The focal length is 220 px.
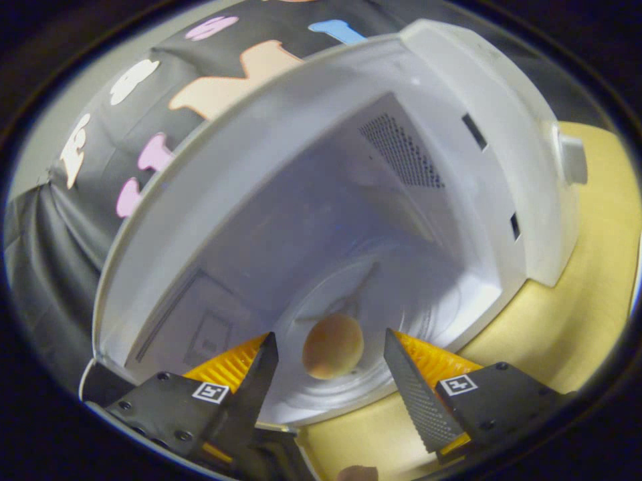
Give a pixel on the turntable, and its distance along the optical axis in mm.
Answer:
(406, 313), 184 mm

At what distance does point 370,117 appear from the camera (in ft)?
0.326

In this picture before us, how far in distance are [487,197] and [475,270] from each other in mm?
84

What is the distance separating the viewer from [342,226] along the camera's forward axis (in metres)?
0.334

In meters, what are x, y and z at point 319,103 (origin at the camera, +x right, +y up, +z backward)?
(-0.001, 0.059, -0.066)

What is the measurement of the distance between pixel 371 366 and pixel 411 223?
16.3 cm

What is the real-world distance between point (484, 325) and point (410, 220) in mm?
135

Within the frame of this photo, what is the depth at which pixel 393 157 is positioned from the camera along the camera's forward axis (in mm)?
121

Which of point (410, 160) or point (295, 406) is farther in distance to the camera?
point (295, 406)

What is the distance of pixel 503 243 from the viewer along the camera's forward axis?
0.105 m

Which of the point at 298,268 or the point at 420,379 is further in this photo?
the point at 298,268

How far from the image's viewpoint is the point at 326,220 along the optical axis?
32.7 centimetres

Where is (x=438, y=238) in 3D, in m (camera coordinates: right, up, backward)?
(0.104, 0.002, -0.169)

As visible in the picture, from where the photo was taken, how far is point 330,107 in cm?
6.7

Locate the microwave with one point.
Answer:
(271,154)

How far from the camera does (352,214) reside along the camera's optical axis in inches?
12.96

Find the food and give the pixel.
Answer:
(334, 347)

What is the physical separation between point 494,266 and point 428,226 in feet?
0.235

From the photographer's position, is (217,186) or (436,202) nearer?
(217,186)

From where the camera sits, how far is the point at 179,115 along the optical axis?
0.391m
